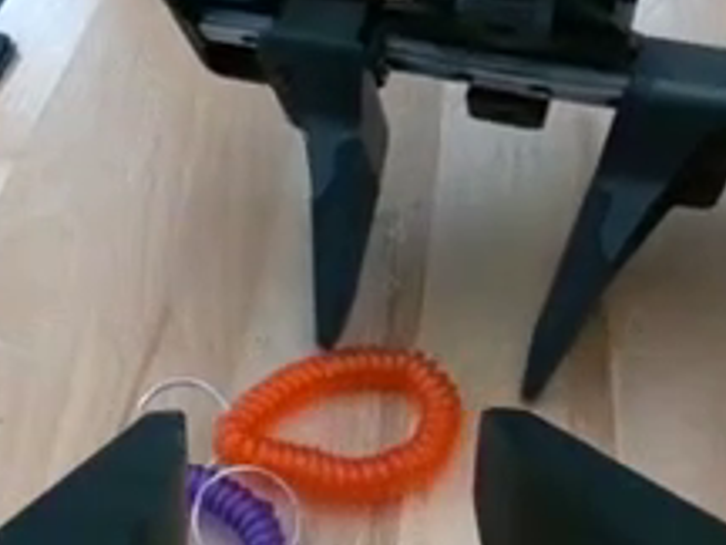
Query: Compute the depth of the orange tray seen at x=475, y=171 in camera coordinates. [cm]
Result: I can't spot any orange tray.
Query: Find the distance between the spot at x=650, y=142 and the camera. [cm]
Result: Looks like 26.1 cm.
